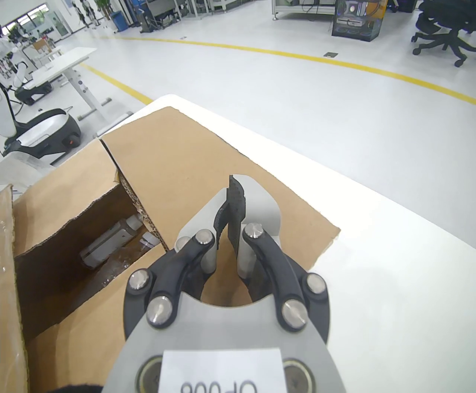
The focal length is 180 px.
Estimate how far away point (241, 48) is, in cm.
223.2
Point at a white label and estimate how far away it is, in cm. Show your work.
Pixel: (250, 370)
Edge pixels: (160, 370), (283, 370)
Size in pixels = 283 − 160 = 123 px
Physical size ≈ 3.5 cm
Depth = focal length × physical size / size in pixels = 180 × 3.5 / 123 = 5.1 cm
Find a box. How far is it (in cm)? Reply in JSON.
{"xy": [162, 165], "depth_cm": 20.5}
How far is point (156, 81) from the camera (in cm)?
220.5
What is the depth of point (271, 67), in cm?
181.4
